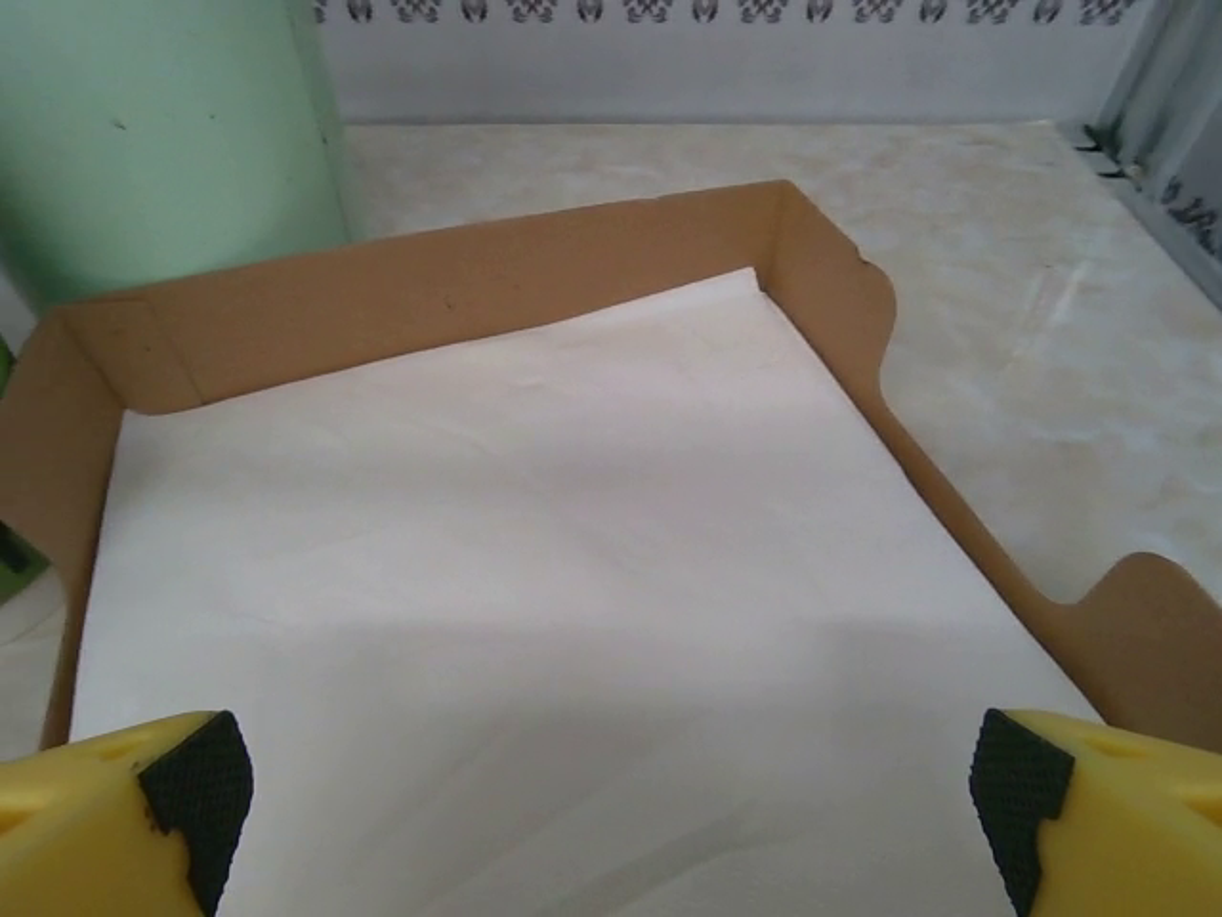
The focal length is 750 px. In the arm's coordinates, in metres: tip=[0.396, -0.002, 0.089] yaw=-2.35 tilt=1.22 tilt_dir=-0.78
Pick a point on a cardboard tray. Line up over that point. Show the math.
Cardboard tray: pixel (478, 287)
Where the gripper would land: (619, 888)
Gap right in the image ≈ -0.039 m
Gap up in the image ≈ 0.154 m
Image right, in the arm's axes = (cos(yaw), sin(yaw)) = (cos(-2.35), sin(-2.35)) = (-0.703, -0.711)
Image up, in the arm's axes = (-sin(yaw), cos(yaw)) = (0.711, -0.703)
Move = gap right × image right + gap up × image up = -0.039 × (-0.703, -0.711) + 0.154 × (0.711, -0.703) = (0.137, -0.081) m
Goal = tip + move = (0.396, -0.002) + (0.137, -0.081) = (0.533, -0.083) m
Length of the move = √(0.137² + (-0.081)²) = 0.159 m
Already lined up (within 0.02 m)? 0.159 ≥ 0.02, so no
